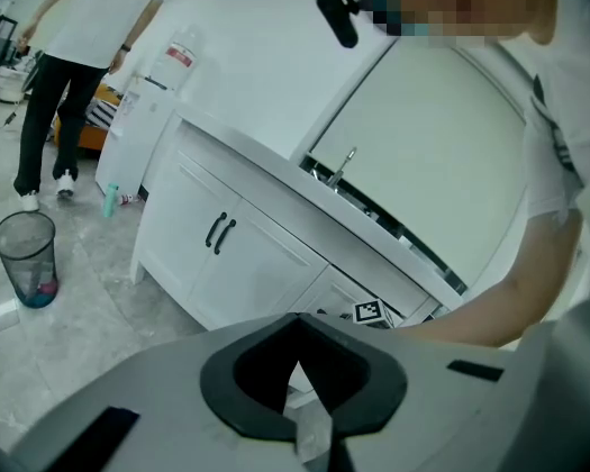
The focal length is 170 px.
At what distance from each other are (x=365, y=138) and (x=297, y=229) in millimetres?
842

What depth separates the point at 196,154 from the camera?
1.429 feet

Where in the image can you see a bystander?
(72, 50)

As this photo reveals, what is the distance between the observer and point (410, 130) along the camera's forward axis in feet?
2.673

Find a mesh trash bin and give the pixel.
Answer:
[27, 256]

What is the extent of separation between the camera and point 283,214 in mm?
423

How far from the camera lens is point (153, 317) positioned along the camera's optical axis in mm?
572

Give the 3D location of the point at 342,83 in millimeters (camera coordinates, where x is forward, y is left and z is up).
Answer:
(699, -254, 809)

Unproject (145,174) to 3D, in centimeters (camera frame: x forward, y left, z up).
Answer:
(103.6, 118.7, 48.4)

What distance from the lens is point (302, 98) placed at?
74.8 cm

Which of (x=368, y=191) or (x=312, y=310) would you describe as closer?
(x=312, y=310)

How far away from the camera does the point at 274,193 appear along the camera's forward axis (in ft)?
1.366

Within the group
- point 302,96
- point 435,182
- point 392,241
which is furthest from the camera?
point 435,182

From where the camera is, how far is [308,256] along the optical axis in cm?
43.5

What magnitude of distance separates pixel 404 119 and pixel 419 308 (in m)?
1.054

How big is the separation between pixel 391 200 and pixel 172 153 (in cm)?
108.5

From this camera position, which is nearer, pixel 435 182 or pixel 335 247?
pixel 335 247

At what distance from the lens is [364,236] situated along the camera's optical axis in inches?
14.14

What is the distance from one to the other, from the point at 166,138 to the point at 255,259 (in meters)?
1.204
